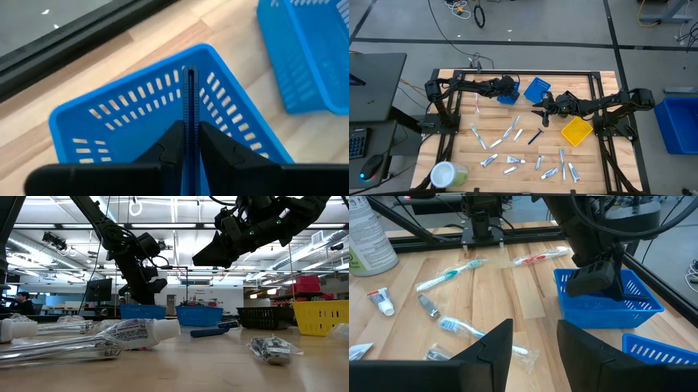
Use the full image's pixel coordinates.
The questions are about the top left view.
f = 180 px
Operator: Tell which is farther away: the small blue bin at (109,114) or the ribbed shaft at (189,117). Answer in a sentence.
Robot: Depth comparison of the small blue bin at (109,114) and the ribbed shaft at (189,117): the farther is the small blue bin.
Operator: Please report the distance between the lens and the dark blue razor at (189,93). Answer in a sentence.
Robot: The estimated depth of the dark blue razor at (189,93) from the camera is 10.9 cm.
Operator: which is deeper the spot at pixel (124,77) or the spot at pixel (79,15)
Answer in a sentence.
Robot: Of the pair the spot at pixel (124,77) and the spot at pixel (79,15), the one farther out is the spot at pixel (79,15).
